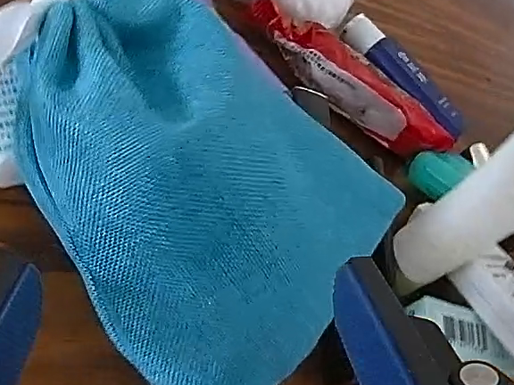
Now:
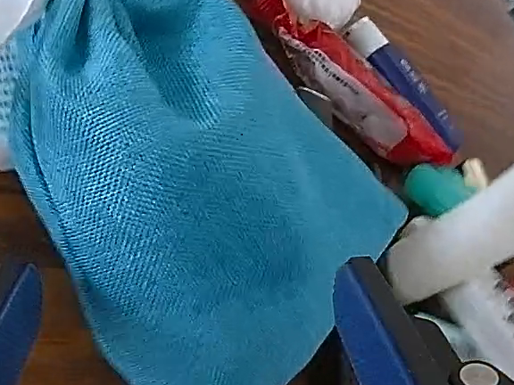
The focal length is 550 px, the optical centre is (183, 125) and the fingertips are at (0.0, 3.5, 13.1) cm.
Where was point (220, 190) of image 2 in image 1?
[209, 188]
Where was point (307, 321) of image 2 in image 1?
[305, 316]
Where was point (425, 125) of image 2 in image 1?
[424, 113]
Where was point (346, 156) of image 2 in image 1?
[341, 151]
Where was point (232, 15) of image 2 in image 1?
[211, 24]
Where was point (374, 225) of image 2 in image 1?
[370, 220]
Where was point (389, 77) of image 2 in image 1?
[387, 70]
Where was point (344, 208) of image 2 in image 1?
[339, 205]
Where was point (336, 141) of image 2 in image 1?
[330, 137]
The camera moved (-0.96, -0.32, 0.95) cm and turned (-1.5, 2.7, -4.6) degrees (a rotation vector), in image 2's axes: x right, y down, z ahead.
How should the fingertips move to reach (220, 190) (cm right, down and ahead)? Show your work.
Match in image 1: (209, 188)
Lens distortion: small
Corrected for the turn = (209, 188) rotated by (1.5, -2.7, 4.6) degrees = (179, 174)
Disparity in x = 179 - 220 = -41 px
Pixels from centre = 179 - 183 = -4 px
Depth = (focal length · move right - pixels from centre · move ahead) / disparity = (550 · (-0.96) - (-4) · 0.95) / (-41) = (-528 - (-3.8)) / (-41) = -524.2 / (-41) = 12.8 cm
Right of the camera = (x - centre x) · depth / focal length = (220 - 183) · 12.8 / 550 = 0.9 cm
Down from the camera = (y - centre y) · depth / focal length = (190 - 125) · 12.8 / 550 = 1.5 cm
Offset = (right, down, depth) - fingertips = (0.9, 1.5, 12.8) - (0.0, 3.5, 13.1) = (0.9, -2.0, -0.3) cm
Between the fingers? no
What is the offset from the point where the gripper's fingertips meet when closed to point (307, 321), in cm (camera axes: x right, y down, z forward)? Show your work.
Match in image 1: (305, 316)
Lens distortion: noticeable, but triangulation still works here
Corrected for the turn = (305, 316) rotated by (1.5, -2.7, 4.6) degrees = (262, 306)
Disparity in x = 262 - 307 = -45 px
Pixels from centre = 262 - 183 = 79 px
Depth = (focal length · move right - pixels from centre · move ahead) / disparity = (550 · (-0.96) - 79 · 0.95) / (-45) = (-528 - 75.05) / (-45) = -603.05 / (-45) = 13.4 cm
Right of the camera ≈ 3.2 cm
Down from the camera ≈ 5.1 cm
Offset = (right, down, depth) - fingertips = (3.2, 5.1, 13.4) - (0.0, 3.5, 13.1) = (3.2, 1.6, 0.3) cm
Between the fingers? maybe
